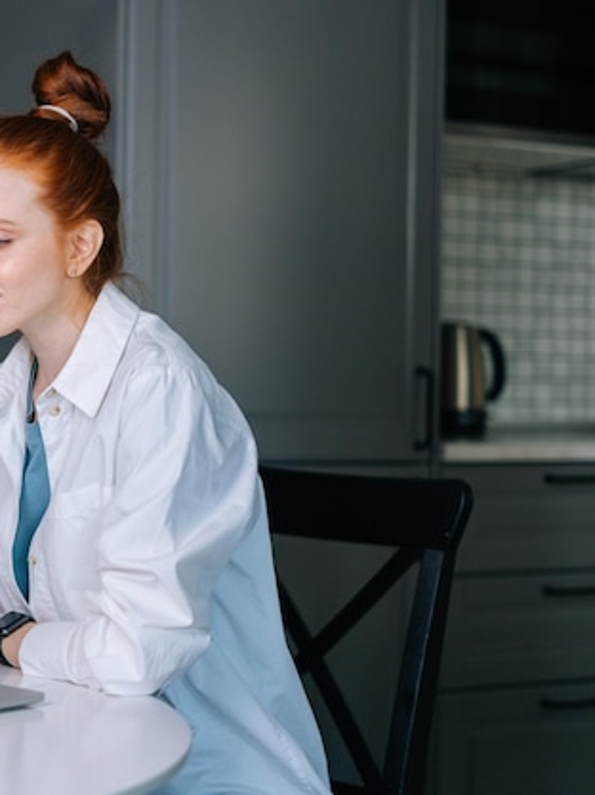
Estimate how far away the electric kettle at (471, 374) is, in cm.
375.6
